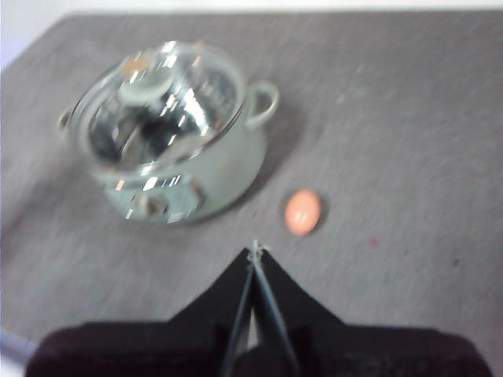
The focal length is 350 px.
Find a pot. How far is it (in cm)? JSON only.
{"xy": [167, 131], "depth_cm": 57.3}
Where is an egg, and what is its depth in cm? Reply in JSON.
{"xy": [302, 212], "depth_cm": 43.5}
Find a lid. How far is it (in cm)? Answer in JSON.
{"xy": [135, 122], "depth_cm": 54.9}
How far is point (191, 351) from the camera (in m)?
0.053
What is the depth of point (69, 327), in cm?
44.8
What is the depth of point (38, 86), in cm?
78.2
